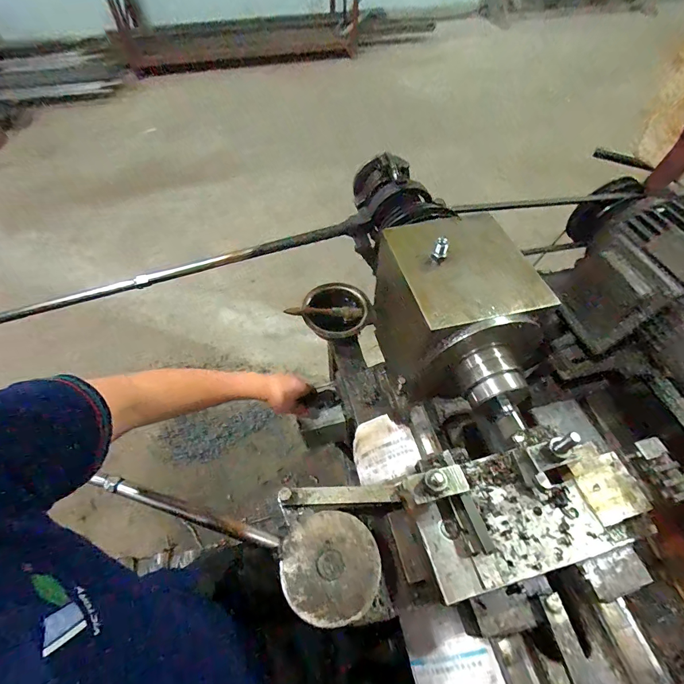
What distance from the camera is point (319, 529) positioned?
0.387 metres

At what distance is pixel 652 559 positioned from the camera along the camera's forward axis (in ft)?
1.594

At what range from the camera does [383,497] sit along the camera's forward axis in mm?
399

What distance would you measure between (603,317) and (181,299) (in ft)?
5.425

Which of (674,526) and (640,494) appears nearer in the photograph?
(640,494)

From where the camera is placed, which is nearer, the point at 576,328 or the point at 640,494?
the point at 640,494

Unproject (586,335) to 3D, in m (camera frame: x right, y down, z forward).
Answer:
(0.354, -0.010, 0.531)

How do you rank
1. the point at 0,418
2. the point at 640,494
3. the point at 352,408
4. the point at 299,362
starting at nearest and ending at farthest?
the point at 0,418 < the point at 640,494 < the point at 352,408 < the point at 299,362

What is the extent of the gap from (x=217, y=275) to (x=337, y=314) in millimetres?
1136

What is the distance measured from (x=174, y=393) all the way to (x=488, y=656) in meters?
0.487

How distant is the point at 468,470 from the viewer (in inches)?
15.60

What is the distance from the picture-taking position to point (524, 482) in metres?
0.385

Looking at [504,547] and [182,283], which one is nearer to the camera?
[504,547]

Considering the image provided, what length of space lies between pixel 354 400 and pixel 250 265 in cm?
112.1

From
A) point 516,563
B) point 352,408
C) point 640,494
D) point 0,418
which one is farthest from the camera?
point 352,408

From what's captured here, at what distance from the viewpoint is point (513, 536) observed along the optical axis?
35.9 cm

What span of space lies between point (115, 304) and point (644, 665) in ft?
6.598

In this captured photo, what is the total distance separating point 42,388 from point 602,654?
23.60 inches

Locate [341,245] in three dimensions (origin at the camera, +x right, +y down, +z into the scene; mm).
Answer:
(-4, -414, 1572)

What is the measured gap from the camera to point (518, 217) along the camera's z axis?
95.1 centimetres

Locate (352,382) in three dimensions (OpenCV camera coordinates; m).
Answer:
(0.019, 0.078, 0.710)

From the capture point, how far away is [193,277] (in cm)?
168.3

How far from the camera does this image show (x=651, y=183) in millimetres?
726
